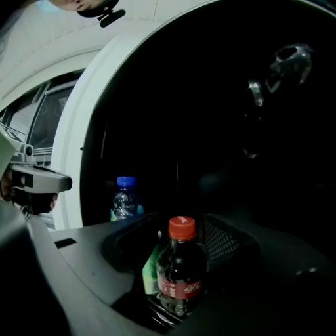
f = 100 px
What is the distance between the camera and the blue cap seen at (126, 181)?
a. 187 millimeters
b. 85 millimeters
a

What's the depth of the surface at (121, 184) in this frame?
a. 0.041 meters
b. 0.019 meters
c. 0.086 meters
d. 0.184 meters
d

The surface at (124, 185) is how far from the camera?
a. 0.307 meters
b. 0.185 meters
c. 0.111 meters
b

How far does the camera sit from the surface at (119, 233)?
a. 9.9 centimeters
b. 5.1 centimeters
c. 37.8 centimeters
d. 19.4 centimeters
b

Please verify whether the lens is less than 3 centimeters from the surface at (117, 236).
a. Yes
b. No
b

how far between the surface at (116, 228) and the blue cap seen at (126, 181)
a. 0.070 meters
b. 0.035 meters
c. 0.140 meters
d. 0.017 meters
c

